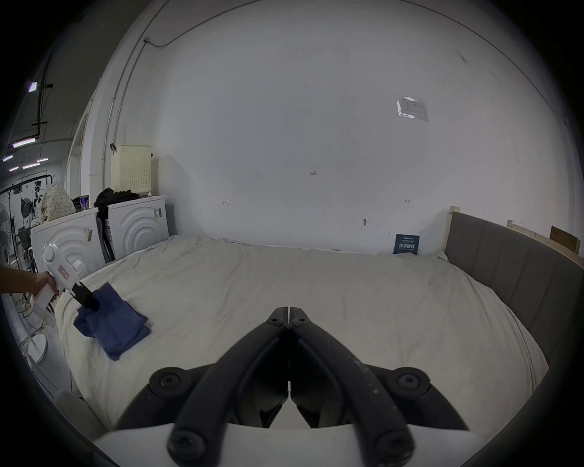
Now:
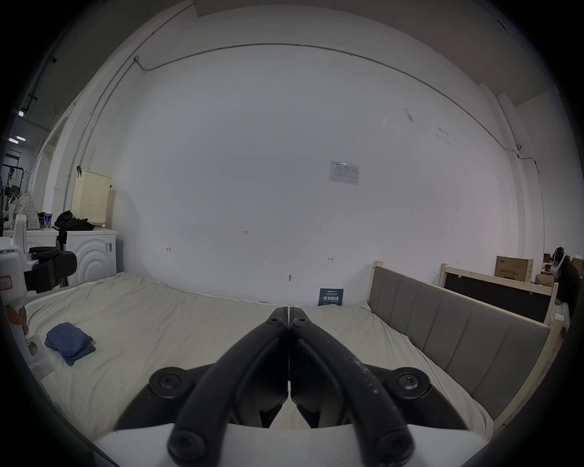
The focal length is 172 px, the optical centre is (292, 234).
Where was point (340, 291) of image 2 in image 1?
[416, 238]
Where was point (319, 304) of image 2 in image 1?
[395, 252]
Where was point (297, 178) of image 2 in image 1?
[364, 112]
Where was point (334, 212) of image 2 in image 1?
[408, 149]
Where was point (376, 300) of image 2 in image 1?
[454, 249]
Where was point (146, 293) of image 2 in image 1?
[204, 250]
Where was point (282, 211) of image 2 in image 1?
[352, 147]
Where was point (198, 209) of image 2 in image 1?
[255, 155]
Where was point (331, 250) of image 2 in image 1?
[408, 191]
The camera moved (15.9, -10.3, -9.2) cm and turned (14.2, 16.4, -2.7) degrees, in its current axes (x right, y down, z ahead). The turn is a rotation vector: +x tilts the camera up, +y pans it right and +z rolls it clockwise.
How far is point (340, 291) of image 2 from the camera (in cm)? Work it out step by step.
In image 1: (416, 238)
Lens distortion: too large to triangulate
Estimated depth ≈ 118.3 cm
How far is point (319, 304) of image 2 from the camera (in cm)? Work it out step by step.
In image 1: (395, 252)
Lens distortion: too large to triangulate
Estimated depth ≈ 117.5 cm
